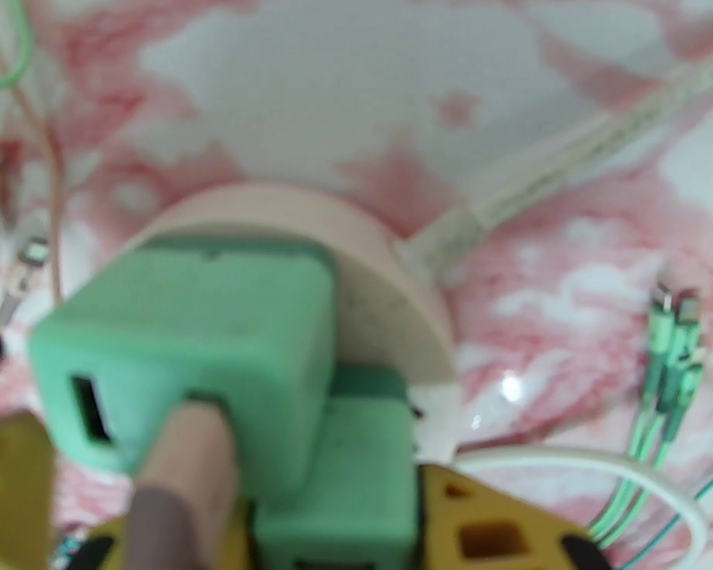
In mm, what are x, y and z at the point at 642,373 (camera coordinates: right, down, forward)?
(90, 29, 141)

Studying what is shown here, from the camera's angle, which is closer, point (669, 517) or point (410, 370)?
point (410, 370)

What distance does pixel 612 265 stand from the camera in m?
0.13

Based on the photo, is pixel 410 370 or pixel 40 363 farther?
pixel 410 370

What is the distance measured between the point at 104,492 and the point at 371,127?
181 millimetres

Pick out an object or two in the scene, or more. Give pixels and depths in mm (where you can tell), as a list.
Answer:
- dusty-pink cable (178,487)
- large mint-green cube charger (201,349): 60 mm
- thin green leads (671,349): 130 mm
- round pink-rimmed socket puck (385,270): 99 mm
- smaller green plug (339,480): 75 mm

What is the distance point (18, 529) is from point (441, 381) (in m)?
0.09

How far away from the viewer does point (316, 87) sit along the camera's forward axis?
114 millimetres

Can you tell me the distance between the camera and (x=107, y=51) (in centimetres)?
11.2

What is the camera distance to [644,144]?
11.2cm

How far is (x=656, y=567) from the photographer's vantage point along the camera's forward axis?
0.625 ft

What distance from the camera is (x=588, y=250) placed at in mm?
126

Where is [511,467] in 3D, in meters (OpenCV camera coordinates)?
(0.052, 0.062, 0.159)

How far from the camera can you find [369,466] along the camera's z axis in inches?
3.07

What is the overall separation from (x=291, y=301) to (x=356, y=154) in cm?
5.7

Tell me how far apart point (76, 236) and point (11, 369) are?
73 mm

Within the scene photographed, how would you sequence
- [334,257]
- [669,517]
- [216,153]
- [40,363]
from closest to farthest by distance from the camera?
[40,363] → [334,257] → [216,153] → [669,517]

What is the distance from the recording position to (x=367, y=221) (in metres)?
0.12
